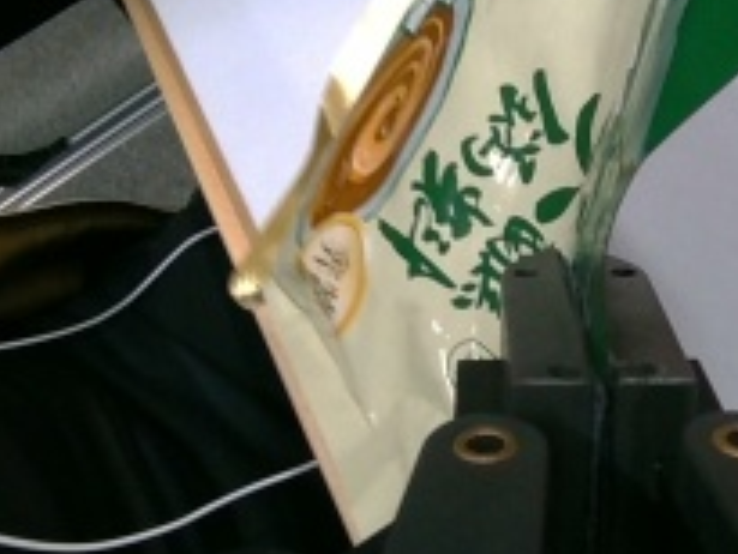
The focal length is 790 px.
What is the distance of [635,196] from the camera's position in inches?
7.21

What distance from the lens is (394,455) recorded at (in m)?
0.178

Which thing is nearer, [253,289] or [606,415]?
[606,415]

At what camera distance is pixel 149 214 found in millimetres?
407

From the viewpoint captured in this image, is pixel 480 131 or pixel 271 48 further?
pixel 271 48

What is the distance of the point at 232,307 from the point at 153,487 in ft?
0.277

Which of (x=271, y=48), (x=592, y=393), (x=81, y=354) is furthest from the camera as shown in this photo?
(x=81, y=354)

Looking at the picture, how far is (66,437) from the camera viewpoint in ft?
0.934

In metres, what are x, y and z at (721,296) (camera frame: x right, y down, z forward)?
(0.078, 0.005, 0.163)

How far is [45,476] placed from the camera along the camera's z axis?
266 millimetres

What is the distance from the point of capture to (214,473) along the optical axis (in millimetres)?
283

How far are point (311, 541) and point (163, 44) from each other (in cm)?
19.6

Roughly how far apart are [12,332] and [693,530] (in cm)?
31.8

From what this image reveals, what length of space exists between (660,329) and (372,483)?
0.114 metres

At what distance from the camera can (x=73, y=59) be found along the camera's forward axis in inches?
62.09

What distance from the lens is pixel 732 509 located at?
0.059m

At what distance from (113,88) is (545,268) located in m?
1.495

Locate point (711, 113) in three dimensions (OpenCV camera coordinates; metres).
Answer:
(0.085, -0.041, 0.184)

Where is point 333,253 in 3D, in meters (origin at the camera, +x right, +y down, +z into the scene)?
(-0.007, -0.005, 0.177)

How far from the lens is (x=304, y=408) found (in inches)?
8.54

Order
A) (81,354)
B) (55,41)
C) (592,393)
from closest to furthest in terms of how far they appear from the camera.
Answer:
1. (592,393)
2. (81,354)
3. (55,41)

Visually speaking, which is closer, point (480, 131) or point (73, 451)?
point (480, 131)

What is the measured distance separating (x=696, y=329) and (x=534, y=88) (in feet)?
0.231
